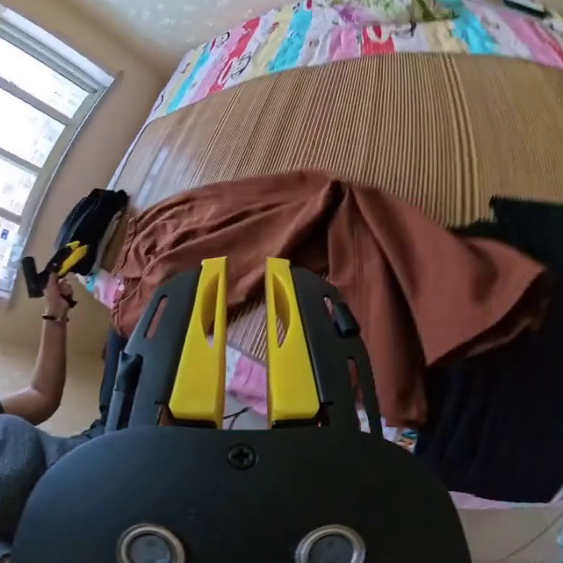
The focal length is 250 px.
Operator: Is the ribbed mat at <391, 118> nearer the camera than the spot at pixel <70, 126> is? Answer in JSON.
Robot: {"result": true}
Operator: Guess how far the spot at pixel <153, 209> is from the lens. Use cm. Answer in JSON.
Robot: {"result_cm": 66.7}
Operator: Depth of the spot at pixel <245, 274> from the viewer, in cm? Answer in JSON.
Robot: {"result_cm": 46.9}
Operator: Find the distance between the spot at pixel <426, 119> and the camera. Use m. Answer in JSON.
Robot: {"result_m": 0.404}
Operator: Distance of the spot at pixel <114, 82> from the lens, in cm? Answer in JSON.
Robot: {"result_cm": 118.9}
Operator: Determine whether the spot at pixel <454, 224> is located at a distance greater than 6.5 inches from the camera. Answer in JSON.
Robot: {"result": true}
